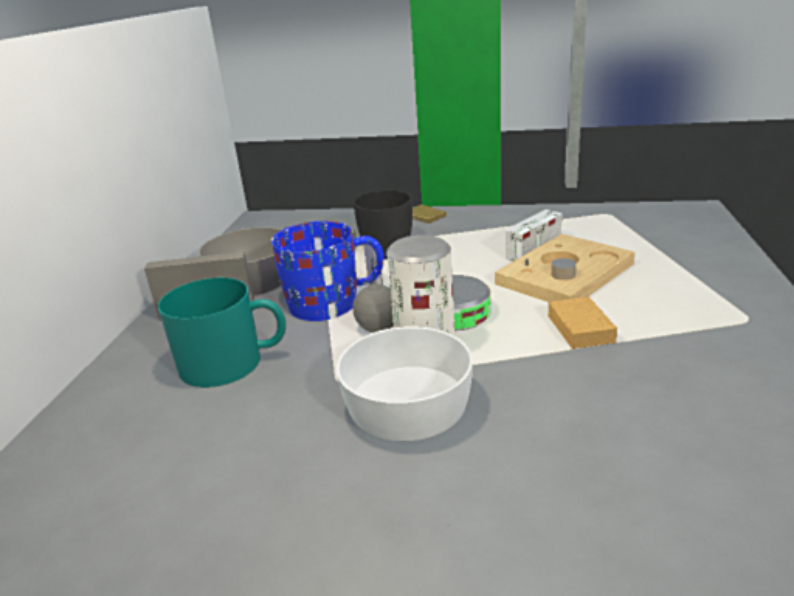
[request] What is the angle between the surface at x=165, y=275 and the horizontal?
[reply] Approximately 90 degrees.
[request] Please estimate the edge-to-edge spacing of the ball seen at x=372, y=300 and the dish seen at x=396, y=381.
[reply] Approximately 0.056 metres.
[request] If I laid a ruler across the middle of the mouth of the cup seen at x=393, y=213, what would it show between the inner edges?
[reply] Approximately 0.080 metres.
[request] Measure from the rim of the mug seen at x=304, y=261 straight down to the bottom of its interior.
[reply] Approximately 0.093 metres.
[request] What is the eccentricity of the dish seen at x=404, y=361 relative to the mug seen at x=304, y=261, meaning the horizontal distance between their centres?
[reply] Approximately 0.243 metres.
